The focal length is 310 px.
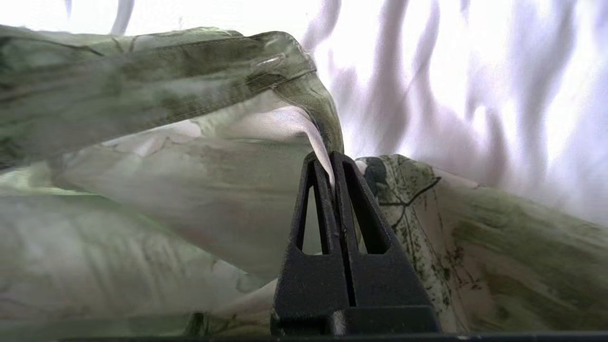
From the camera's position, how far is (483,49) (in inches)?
6.05

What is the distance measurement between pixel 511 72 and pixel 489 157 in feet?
0.144

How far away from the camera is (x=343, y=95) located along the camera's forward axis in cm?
18.9

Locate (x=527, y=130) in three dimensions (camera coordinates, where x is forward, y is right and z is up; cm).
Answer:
(15.3, 11.4, 2.1)

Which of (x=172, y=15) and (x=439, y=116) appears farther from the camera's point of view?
(x=172, y=15)

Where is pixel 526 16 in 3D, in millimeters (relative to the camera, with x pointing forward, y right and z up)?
(144, 107, 75)

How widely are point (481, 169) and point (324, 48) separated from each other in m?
0.116

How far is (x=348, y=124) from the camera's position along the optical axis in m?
0.190

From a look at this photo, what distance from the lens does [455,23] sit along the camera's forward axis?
0.157m

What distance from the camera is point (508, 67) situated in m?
0.149

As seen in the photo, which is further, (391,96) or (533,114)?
(391,96)

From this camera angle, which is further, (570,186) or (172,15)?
(172,15)

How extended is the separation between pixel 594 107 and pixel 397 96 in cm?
9.1

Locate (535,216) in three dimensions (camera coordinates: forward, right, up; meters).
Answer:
(0.154, 0.118, -0.023)

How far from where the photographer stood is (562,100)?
145mm

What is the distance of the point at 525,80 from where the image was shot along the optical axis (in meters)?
0.147

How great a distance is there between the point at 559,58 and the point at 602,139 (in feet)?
0.143

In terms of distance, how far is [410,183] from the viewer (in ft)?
0.577

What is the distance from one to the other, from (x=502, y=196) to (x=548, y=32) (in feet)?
0.267

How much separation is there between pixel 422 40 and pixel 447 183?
0.081m

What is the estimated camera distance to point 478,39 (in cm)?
15.4
